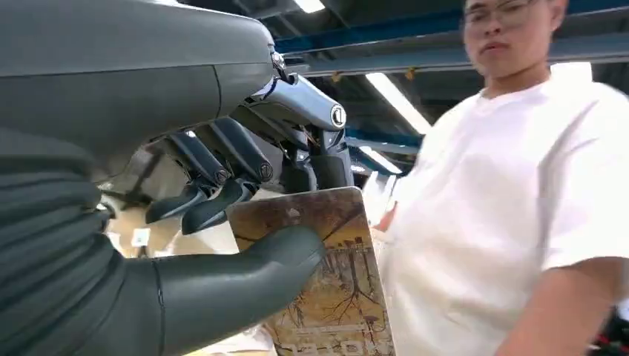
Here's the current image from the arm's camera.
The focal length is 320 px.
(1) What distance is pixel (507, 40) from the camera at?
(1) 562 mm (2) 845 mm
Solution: (1) 562 mm
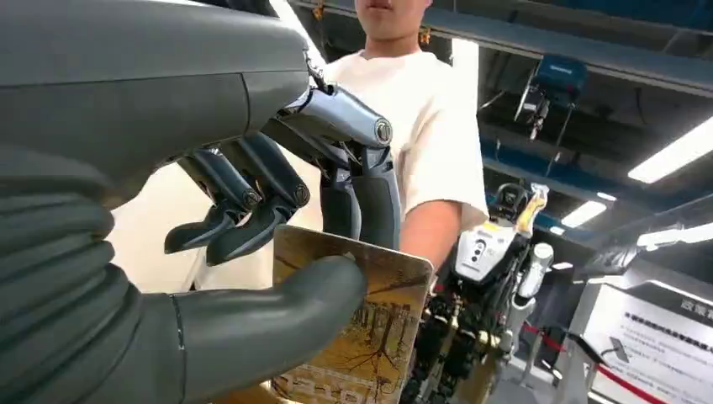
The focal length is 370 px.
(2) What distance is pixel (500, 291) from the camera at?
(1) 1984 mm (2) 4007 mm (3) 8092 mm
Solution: (1) 1984 mm
